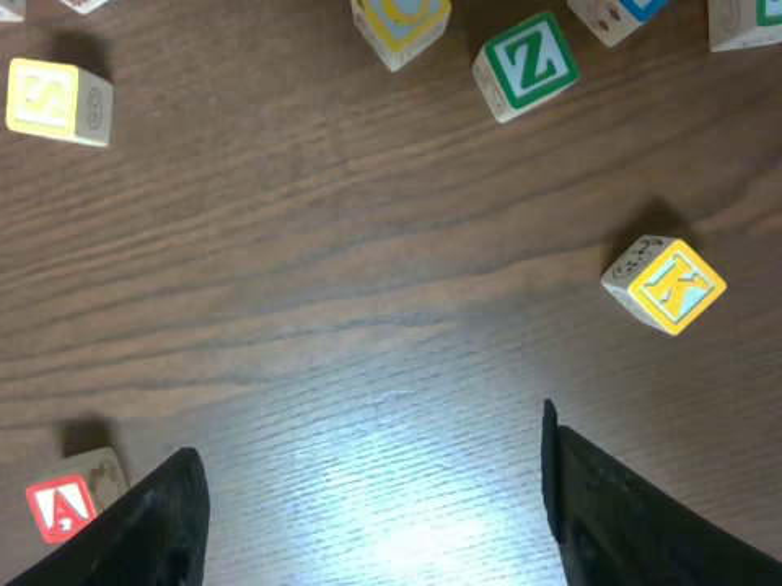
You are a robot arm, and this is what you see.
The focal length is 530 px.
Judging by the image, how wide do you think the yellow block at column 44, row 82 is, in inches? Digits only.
1.2
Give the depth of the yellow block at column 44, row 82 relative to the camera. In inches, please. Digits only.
8.6
